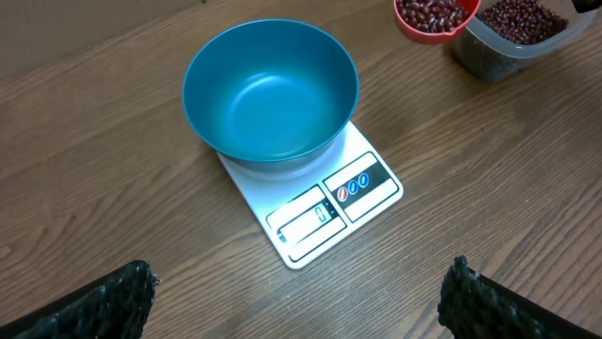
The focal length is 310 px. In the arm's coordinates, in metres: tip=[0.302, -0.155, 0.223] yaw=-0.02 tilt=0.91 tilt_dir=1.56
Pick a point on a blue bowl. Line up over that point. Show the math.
Blue bowl: at (270, 90)
Going straight down, the gripper lands at: (302, 306)
Offset right in the image ≈ -0.040 m
Offset up in the image ≈ 0.231 m
Image right, in the arm's axes = (cos(yaw), sin(yaw)) = (cos(-0.02), sin(-0.02)) = (1.000, -0.020)
Image up, in the arm's axes = (-sin(yaw), cos(yaw)) = (0.020, 1.000)
Move = offset right × image right + offset up × image up = -0.040 × (1.000, -0.020) + 0.231 × (0.020, 1.000) = (-0.035, 0.232) m
Goal = tip + move = (0.302, -0.155) + (-0.035, 0.232) = (0.267, 0.077) m
Distance to move = √((-0.035)² + 0.232²) = 0.235 m
Lined up before moving (within 0.02 m)? 0.235 ≥ 0.02, so no
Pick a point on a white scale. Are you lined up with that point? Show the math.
White scale: at (314, 201)
Going straight down, the gripper lands at: (302, 306)
Offset right in the image ≈ 0.012 m
Offset up in the image ≈ 0.103 m
Image right, in the arm's axes = (cos(yaw), sin(yaw)) = (cos(-0.02), sin(-0.02)) = (1.000, -0.020)
Image up, in the arm's axes = (-sin(yaw), cos(yaw)) = (0.020, 1.000)
Move = offset right × image right + offset up × image up = 0.012 × (1.000, -0.020) + 0.103 × (0.020, 1.000) = (0.014, 0.103) m
Goal = tip + move = (0.302, -0.155) + (0.014, 0.103) = (0.316, -0.052) m
Distance to move = √(0.014² + 0.103²) = 0.104 m
Lined up (within 0.02 m)? 0.104 ≥ 0.02, so no
